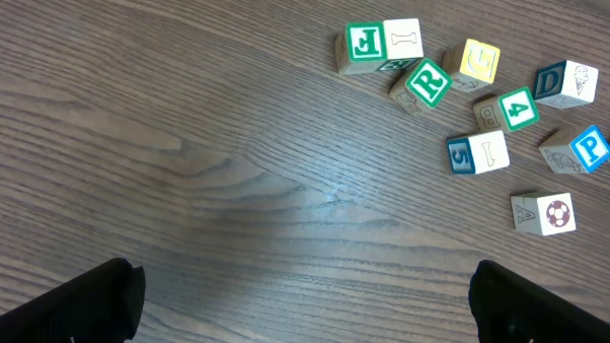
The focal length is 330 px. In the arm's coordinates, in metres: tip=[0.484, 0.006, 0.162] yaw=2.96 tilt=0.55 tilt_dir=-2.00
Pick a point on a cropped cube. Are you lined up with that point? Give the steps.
Cropped cube: pixel (564, 80)
Spot straight below the gripper: (262, 220)
Gap right in the picture ~ 0.244 m
Gap up in the picture ~ 0.116 m
Picture right, in the arm's axes = (cos(yaw), sin(yaw)) = (cos(2.96), sin(2.96)) = (-0.984, 0.181)
Picture up, in the arm's axes = (-sin(yaw), cos(yaw)) = (-0.181, -0.984)
Move = gap right * picture right + gap up * picture up = 0.244 * (-0.984, 0.181) + 0.116 * (-0.181, -0.984) = (-0.261, -0.070) m
New position = tip + move = (0.484, 0.006) + (-0.261, -0.070) = (0.223, -0.064) m
Length of the move = sqrt((-0.261)**2 + (-0.070)**2) = 0.270 m
Lined up (within 0.02 m)? 0.270 >= 0.02, so no
